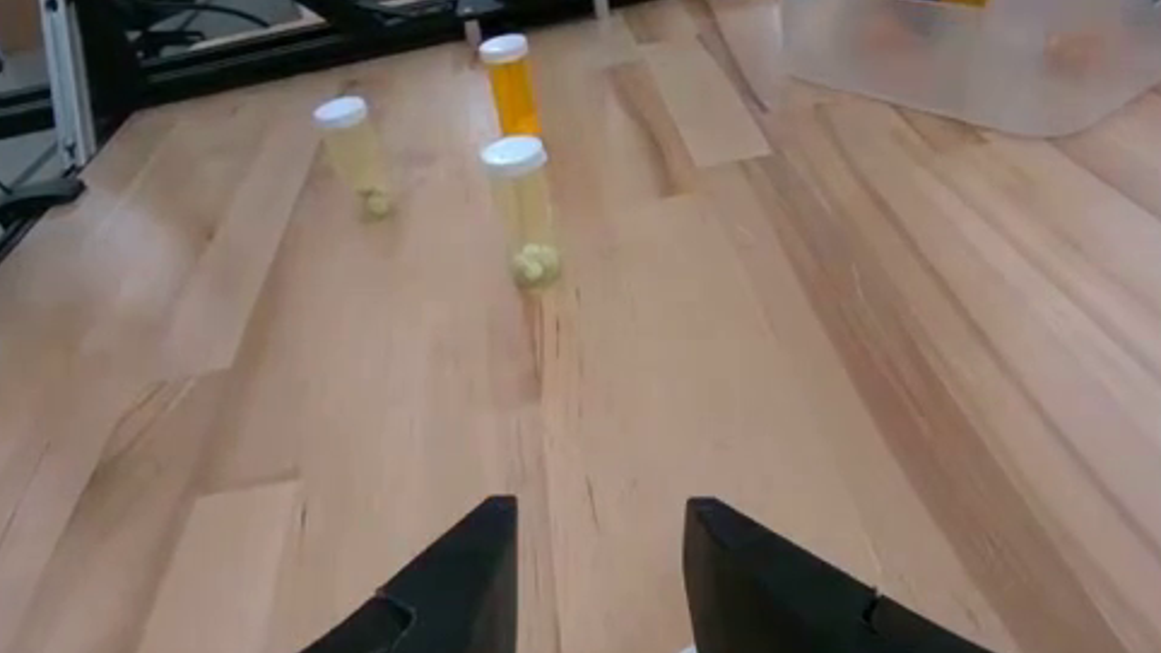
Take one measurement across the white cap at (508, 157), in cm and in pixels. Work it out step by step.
Physical size ≈ 2.5 cm
Endpoints: (485, 168), (540, 144)
Apparent size = √((540 - 485)² + (168 - 144)²) = 60 px
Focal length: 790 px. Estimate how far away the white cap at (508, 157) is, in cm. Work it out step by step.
Distance = focal length × physical size / apparent size = 790 × 2.5 / 60 = 32.9 cm
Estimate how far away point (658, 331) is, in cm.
31.6
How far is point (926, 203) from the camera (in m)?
0.349
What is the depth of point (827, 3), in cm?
42.6
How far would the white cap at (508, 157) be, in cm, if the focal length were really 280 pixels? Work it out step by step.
Distance = focal length × physical size / apparent size = 280 × 2.5 / 60 = 11.7 cm
